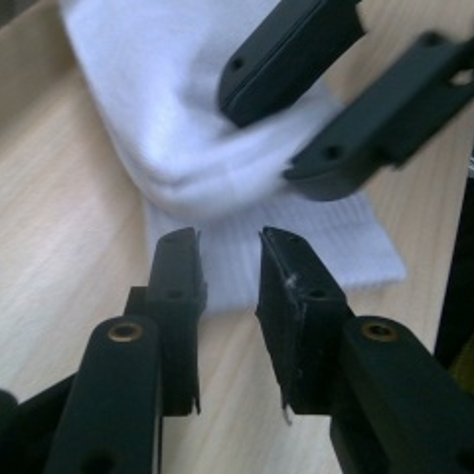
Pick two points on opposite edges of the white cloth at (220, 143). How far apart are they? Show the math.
Actual span ~ 5.5 cm
Endpoints: (133, 177), (332, 101)
Span in the image = sqrt((332 - 133)**2 + (177 - 101)**2) = 213 px
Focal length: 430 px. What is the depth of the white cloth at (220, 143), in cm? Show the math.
Depth = focal length * actual span / span in the image = 430 * 5.5 / 213 = 11.1 cm
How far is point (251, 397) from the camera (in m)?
0.120
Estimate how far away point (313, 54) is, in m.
0.101
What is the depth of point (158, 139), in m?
0.109
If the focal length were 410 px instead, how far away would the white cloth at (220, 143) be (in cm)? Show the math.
Depth = focal length * actual span / span in the image = 410 * 5.5 / 213 = 10.6 cm
